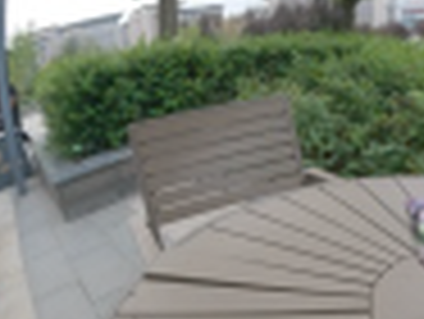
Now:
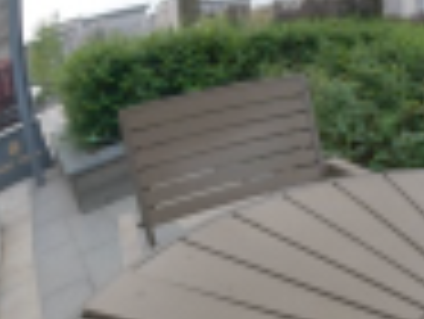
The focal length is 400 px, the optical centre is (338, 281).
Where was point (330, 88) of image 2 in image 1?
[303, 102]
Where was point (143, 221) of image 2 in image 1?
[151, 221]
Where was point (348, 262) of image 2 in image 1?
[334, 239]
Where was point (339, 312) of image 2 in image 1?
[331, 268]
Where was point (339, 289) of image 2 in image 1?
[329, 255]
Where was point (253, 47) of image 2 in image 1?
[229, 61]
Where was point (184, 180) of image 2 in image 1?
[185, 186]
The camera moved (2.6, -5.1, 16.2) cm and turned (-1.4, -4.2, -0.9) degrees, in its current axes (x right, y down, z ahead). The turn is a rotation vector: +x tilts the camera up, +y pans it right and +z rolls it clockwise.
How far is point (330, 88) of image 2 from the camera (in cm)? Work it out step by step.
Same point in image 1: (303, 102)
Lens distortion: too large to triangulate
Estimated depth ≈ 224.5 cm
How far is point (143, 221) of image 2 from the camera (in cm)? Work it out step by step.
Same point in image 1: (151, 221)
Lens distortion: too large to triangulate
Estimated depth ≈ 85.2 cm
